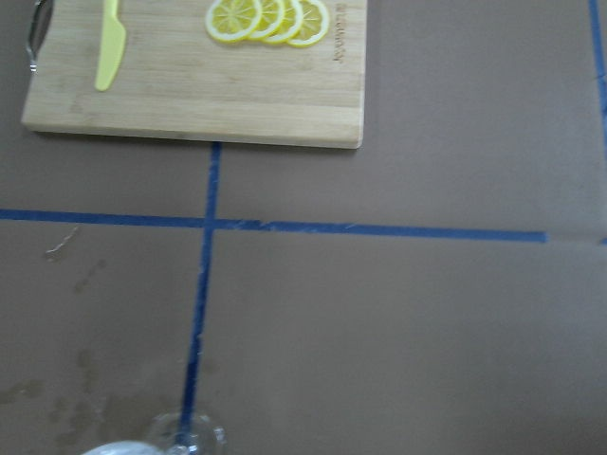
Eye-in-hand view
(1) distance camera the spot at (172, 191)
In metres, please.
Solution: around 0.426 m
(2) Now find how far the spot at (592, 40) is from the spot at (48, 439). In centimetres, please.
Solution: around 66.2 cm
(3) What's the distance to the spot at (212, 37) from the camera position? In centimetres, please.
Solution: around 44.5 cm
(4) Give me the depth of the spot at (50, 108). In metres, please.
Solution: around 0.426 m
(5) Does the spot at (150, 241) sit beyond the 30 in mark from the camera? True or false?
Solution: false
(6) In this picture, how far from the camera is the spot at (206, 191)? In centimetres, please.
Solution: around 42.6 cm
